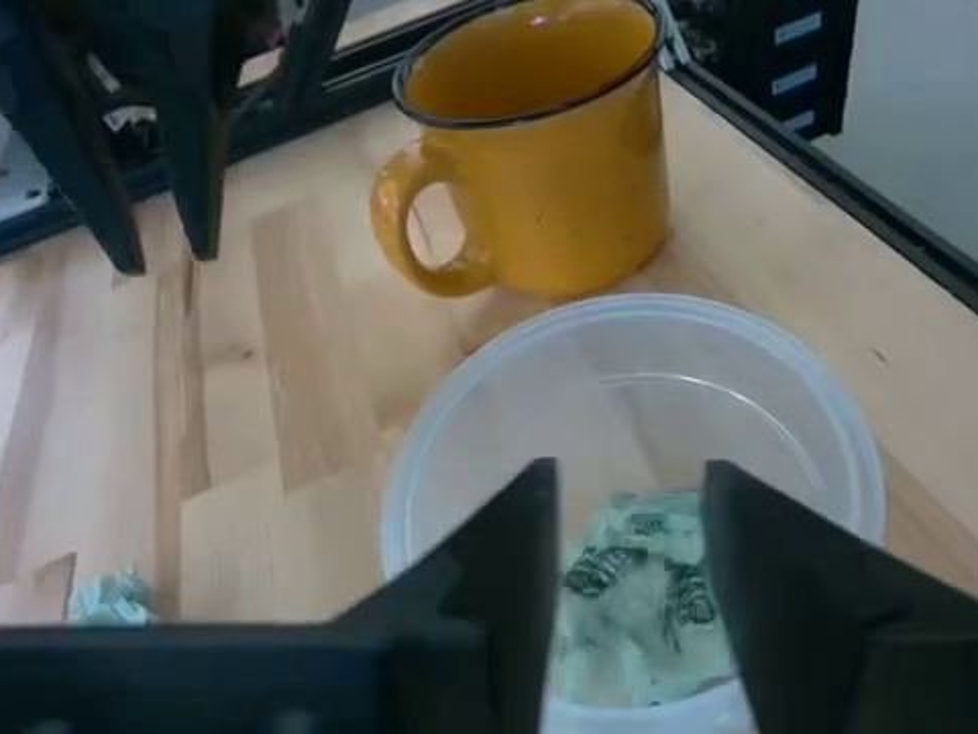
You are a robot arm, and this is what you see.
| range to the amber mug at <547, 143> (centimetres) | 24.0 |
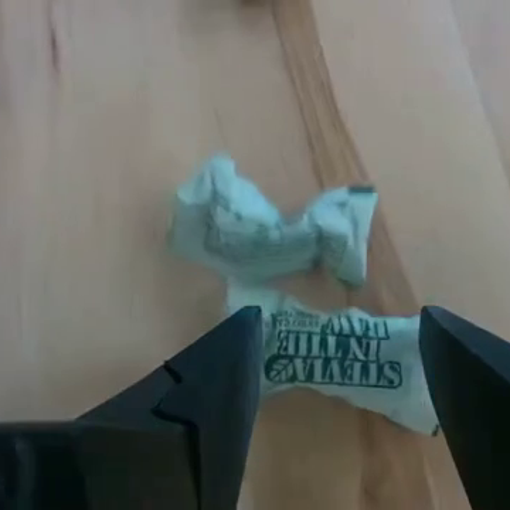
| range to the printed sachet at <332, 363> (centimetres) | 11.1 |
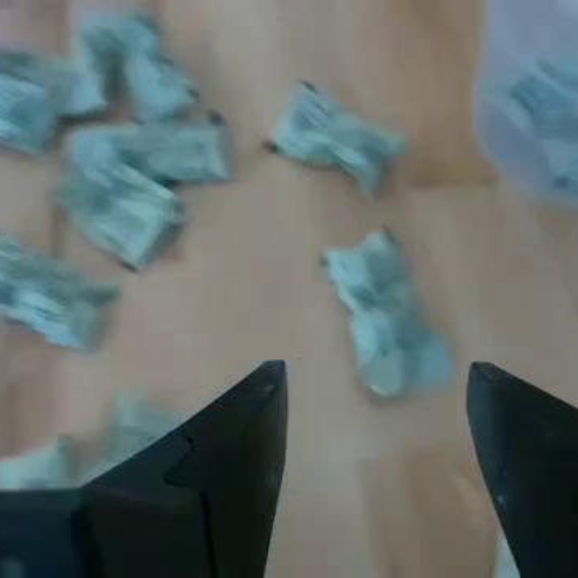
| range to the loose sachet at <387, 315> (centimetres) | 16.9 |
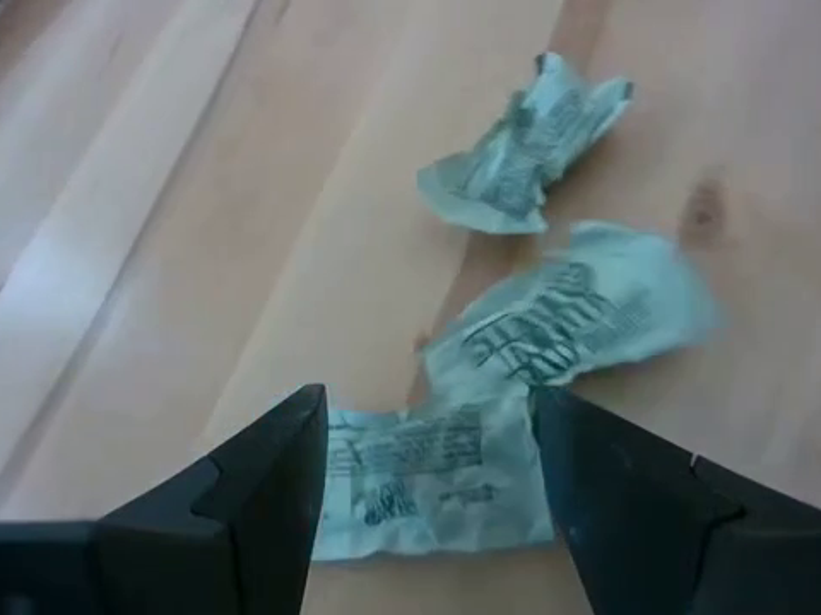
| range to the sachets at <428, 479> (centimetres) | 10.6 |
